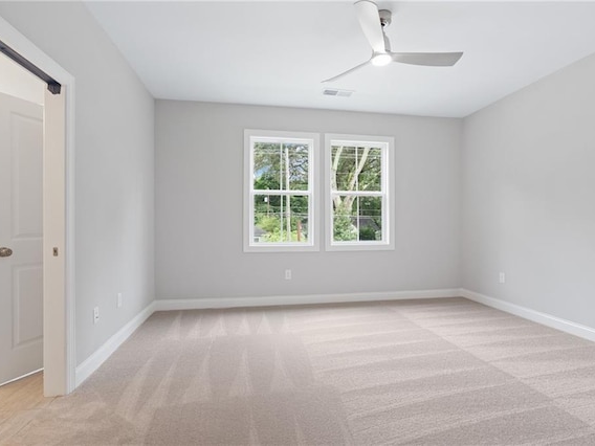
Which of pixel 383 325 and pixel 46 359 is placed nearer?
pixel 46 359

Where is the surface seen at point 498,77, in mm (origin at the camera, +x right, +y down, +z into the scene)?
(2115, -1528, 3530)

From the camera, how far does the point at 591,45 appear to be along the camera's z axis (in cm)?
289

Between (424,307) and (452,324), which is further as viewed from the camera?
(424,307)

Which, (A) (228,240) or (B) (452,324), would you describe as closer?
(B) (452,324)

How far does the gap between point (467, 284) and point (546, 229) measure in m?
1.46

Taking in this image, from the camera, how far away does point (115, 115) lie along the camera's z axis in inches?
116

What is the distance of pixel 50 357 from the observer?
2155mm

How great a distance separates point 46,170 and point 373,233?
12.3ft

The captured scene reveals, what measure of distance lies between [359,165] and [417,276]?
177 cm

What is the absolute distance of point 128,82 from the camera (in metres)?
3.27

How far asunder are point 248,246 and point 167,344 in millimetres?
1625

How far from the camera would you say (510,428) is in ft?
5.85

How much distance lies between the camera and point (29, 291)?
252 centimetres

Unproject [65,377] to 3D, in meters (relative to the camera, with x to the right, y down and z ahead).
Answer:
(-1.47, 0.98, 2.17)

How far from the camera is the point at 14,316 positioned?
95.8 inches

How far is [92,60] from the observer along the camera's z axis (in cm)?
253

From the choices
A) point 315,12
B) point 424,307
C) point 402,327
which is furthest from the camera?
point 424,307

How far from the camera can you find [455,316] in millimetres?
3851

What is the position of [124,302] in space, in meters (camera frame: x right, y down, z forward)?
(-1.59, 0.73, 3.15)

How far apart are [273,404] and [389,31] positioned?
285cm

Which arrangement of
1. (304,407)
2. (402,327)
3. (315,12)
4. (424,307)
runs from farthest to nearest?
(424,307) > (402,327) > (315,12) > (304,407)

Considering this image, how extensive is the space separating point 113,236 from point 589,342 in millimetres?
4292
